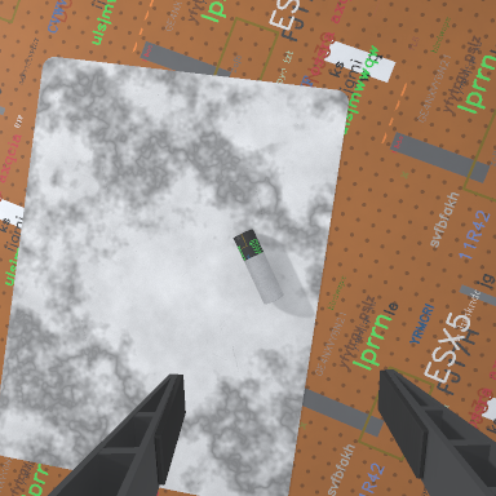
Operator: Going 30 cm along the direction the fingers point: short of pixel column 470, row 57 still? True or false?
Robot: False
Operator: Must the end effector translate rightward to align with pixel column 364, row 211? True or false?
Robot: True
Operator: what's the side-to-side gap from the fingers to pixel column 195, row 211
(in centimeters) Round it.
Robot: 7 cm left, roughly.
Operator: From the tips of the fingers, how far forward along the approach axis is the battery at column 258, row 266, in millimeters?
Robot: Estimated 183 mm.
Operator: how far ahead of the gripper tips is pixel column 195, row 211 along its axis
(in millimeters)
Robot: 218 mm from the fingertips.
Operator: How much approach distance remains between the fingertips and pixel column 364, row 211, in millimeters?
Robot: 206 mm along the approach axis.
